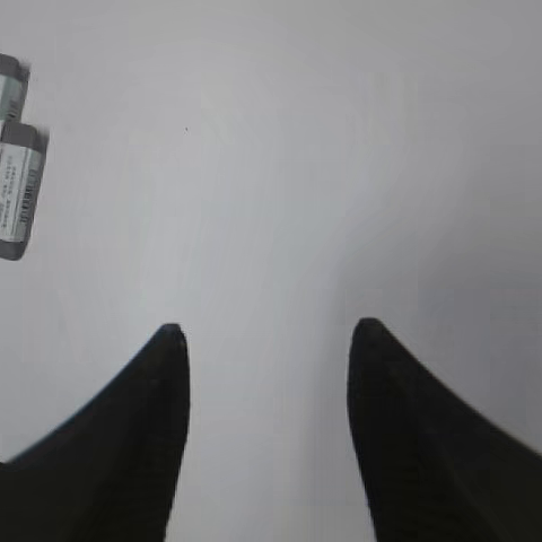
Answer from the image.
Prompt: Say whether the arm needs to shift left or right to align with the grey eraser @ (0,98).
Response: left

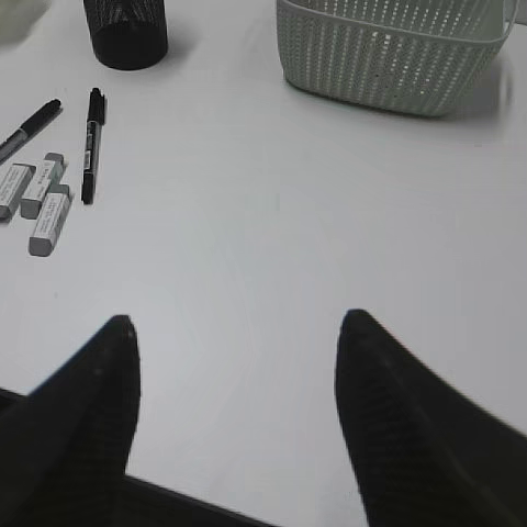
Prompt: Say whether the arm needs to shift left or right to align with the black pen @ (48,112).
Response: left

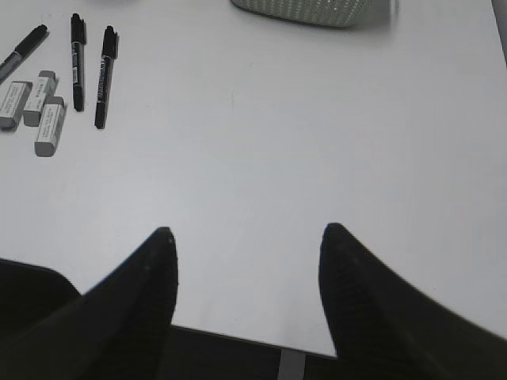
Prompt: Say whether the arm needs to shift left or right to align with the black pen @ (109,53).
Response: left

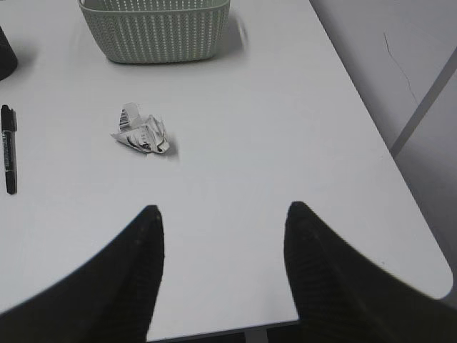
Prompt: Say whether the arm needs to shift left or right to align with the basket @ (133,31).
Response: left

